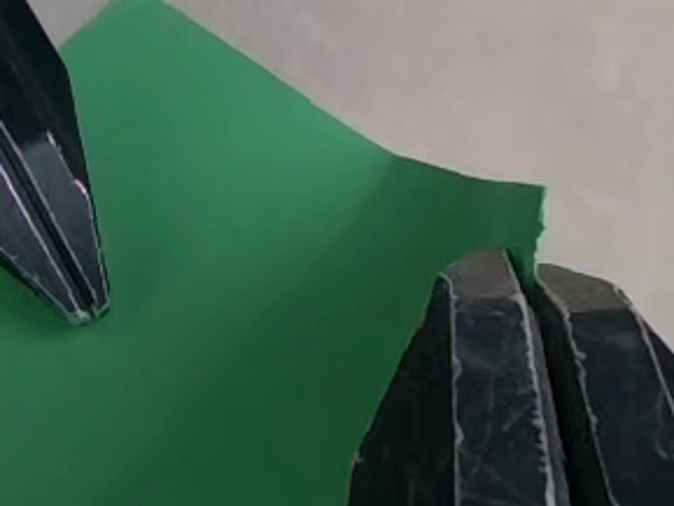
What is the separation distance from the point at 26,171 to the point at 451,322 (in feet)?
0.302

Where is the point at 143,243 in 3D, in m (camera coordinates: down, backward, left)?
(-0.002, -0.154, 0.031)

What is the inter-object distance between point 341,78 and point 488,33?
0.100 ft

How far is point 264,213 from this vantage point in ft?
0.505

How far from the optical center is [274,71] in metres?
0.173

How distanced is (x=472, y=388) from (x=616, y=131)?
10.8 cm

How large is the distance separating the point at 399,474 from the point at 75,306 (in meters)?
0.090

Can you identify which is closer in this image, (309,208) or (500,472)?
(500,472)

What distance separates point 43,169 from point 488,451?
0.103 metres

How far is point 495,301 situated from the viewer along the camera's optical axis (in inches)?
3.08

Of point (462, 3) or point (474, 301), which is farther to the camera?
point (462, 3)

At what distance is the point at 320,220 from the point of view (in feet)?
0.499

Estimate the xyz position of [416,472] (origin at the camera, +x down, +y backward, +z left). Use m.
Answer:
(0.015, -0.066, -0.006)

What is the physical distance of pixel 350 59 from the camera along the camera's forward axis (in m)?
0.172

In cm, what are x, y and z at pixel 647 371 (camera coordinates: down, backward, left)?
(0.9, -7.0, -2.4)

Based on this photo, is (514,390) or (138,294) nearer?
(514,390)

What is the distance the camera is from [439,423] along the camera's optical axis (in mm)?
67

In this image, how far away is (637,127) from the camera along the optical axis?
6.43 inches

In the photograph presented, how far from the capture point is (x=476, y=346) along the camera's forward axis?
0.239 feet

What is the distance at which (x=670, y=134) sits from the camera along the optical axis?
162 mm
